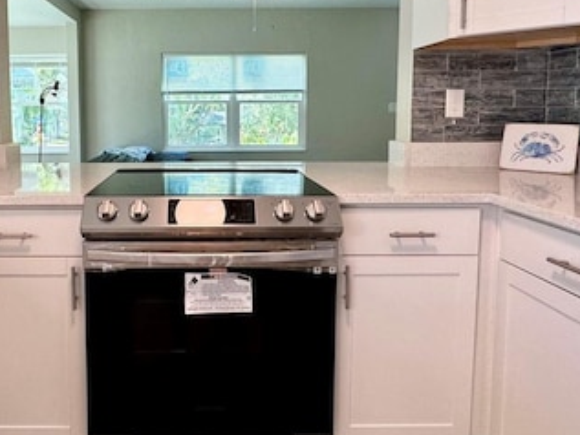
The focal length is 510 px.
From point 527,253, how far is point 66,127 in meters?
5.84

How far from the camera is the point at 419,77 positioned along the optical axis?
7.15 ft

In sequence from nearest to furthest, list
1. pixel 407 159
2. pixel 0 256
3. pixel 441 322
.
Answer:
pixel 0 256 < pixel 441 322 < pixel 407 159

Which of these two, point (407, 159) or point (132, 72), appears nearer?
point (407, 159)

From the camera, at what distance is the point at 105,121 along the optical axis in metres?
5.98

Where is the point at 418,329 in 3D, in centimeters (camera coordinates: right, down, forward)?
(38, 34, 176)

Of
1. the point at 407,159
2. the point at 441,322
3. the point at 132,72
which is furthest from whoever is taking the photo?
the point at 132,72

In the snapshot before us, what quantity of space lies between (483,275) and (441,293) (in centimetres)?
14

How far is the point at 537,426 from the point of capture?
1605 millimetres

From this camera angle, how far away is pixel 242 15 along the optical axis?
5.93m

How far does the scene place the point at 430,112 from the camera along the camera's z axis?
7.26ft

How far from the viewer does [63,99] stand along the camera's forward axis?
592 cm

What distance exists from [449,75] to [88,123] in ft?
16.2

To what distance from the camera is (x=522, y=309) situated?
163 cm

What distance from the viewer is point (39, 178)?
1775mm

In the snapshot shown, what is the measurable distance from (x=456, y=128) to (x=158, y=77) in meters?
4.61

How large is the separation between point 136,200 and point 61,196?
0.24 m

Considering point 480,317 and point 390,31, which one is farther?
point 390,31

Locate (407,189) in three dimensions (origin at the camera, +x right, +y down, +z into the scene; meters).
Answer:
(0.35, -0.10, 1.71)

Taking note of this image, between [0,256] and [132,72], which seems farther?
[132,72]

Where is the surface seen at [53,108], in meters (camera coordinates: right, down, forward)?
(-3.06, -1.41, 6.03)

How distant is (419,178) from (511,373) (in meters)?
0.67

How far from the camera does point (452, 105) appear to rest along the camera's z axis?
2.21m
